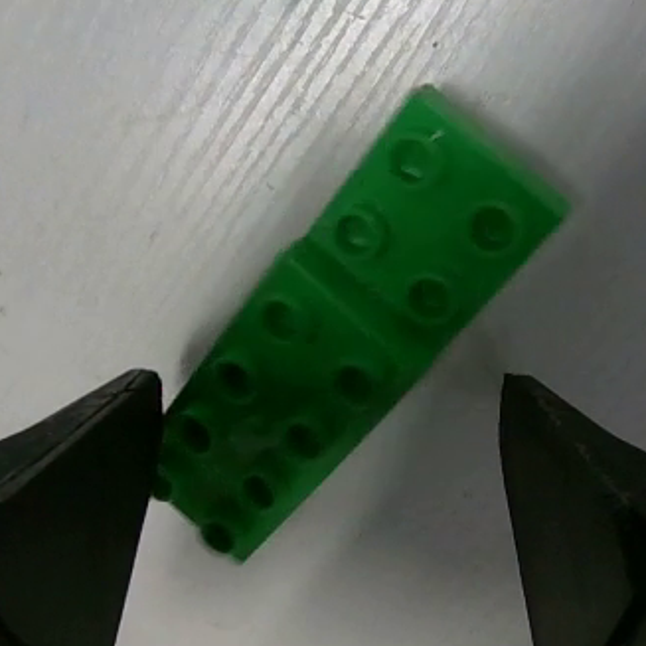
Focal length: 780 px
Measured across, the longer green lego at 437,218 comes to 3.1 cm.
